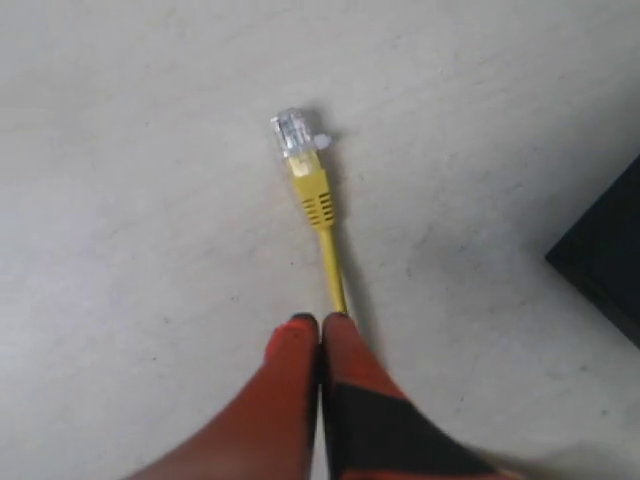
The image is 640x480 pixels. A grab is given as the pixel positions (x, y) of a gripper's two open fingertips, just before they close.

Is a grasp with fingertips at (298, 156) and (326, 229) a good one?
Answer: No

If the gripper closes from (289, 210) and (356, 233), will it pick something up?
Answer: No

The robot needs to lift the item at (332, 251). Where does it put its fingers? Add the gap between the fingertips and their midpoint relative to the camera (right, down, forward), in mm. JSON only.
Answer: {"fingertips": [[277, 226], [365, 190]], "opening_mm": 32, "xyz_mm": [1, -3, 167]}

